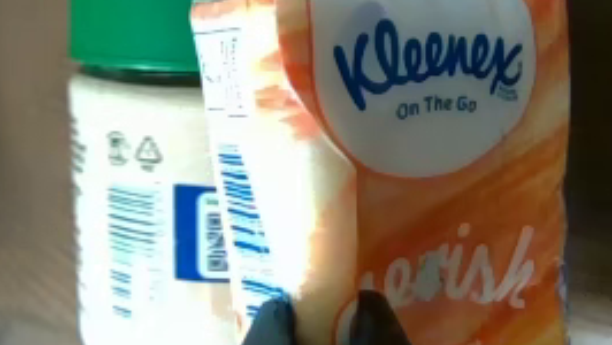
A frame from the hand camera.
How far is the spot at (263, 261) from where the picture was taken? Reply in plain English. Around 3.7 inches.
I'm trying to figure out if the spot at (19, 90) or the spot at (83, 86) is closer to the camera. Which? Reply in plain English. The spot at (83, 86), I think.
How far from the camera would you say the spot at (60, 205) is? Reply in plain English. Roughly 12.7 inches.
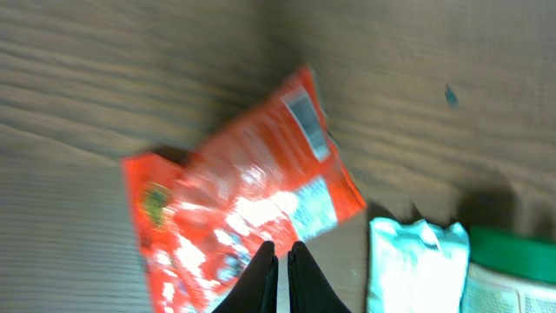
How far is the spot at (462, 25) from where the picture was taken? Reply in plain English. Around 9.7 inches.
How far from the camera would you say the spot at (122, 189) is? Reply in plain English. Roughly 7.4 inches.
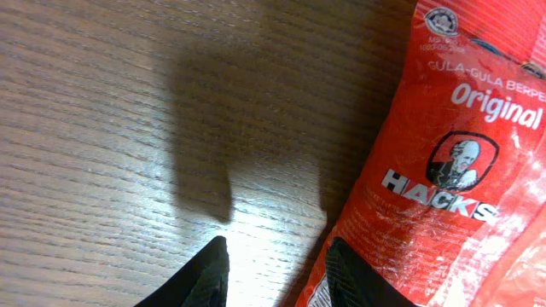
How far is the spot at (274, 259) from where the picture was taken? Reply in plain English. Around 4.5 inches.
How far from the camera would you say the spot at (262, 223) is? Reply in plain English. Roughly 4.3 inches.
